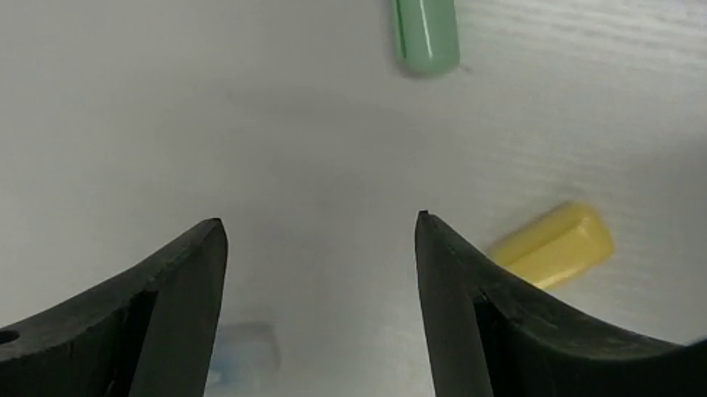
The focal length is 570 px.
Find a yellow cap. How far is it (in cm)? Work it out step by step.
Pixel: (550, 246)
Endpoints: (535, 218), (568, 278)
Apparent size = √((568 - 535)² + (278 - 218)²) = 68 px
Real size ≈ 2.5 cm
Distance = focal length · real size / apparent size = 570 · 2.5 / 68 = 21.0 cm
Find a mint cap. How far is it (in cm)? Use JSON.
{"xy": [425, 13], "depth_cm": 20.3}
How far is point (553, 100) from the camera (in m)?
0.207
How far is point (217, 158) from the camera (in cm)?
23.5
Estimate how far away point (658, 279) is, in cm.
20.8
